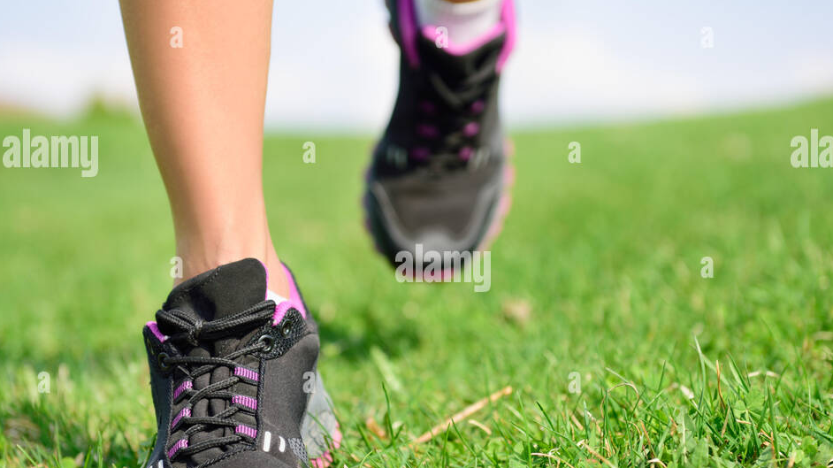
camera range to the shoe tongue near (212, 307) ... 0.48 meters
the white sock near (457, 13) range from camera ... 0.64 meters
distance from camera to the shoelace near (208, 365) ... 0.48 meters
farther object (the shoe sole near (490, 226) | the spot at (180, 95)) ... The shoe sole near (490, 226)
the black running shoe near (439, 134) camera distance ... 0.66 meters
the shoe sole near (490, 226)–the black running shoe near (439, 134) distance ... 0.08 meters
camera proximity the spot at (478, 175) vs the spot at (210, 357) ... The spot at (210, 357)
